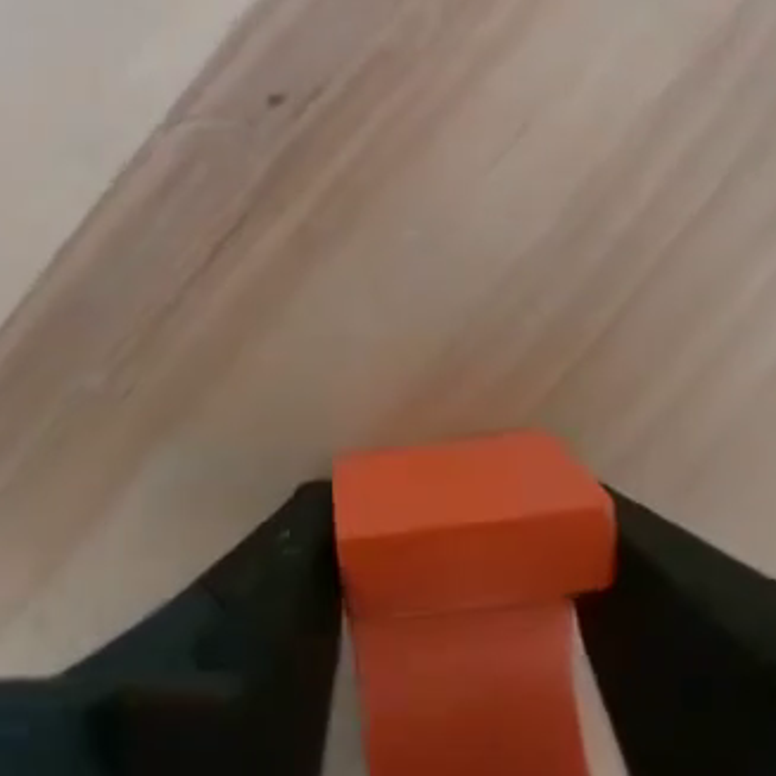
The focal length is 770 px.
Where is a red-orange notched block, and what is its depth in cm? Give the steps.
Location: (473, 518)
Endpoints: (339, 541), (610, 507)
Span in the image = √((610 - 339)² + (541 - 507)²) = 273 px
Actual span ≈ 2.8 cm
Distance from the camera = focal length · actual span / span in the image = 770 · 2.8 / 273 = 7.9 cm
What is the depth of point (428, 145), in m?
0.098
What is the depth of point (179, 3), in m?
0.091
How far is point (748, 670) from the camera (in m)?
0.061
